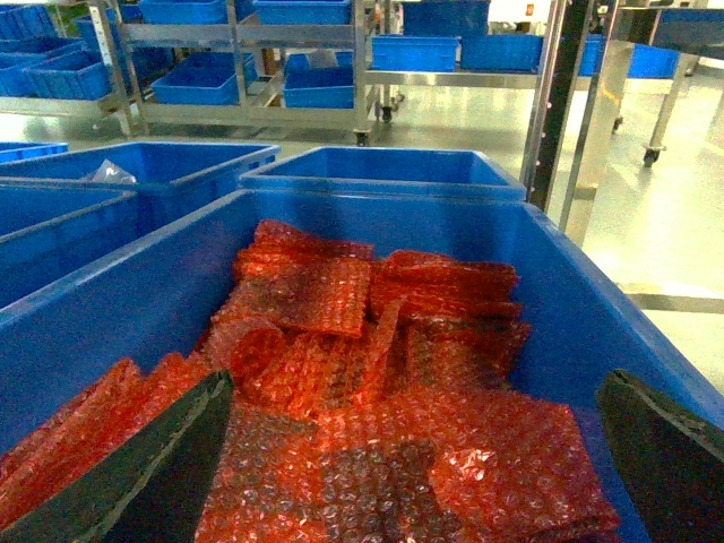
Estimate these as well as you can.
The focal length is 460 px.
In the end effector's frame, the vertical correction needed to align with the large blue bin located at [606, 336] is 9.6 cm down.
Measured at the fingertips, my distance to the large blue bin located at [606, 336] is 21.9 cm.
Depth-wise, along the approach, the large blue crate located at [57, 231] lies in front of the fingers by 31.1 cm.
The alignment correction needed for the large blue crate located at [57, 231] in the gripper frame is 30.6 cm to the left and 10.2 cm down.
